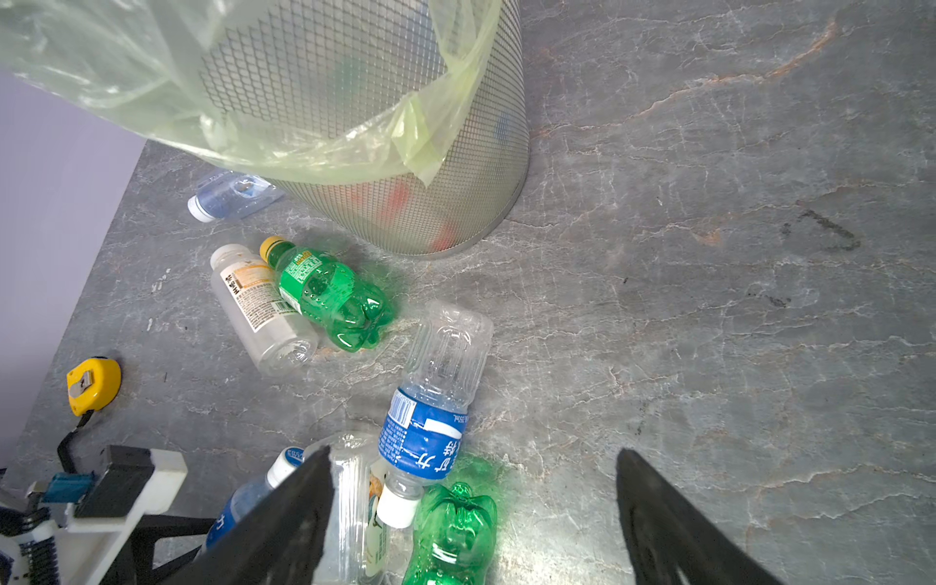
Is the tool center point of the end effector to the right of the back green bottle near (323,289)? yes
Sideways direction to move the gripper toward the white-labelled bottle near (278,334)? left
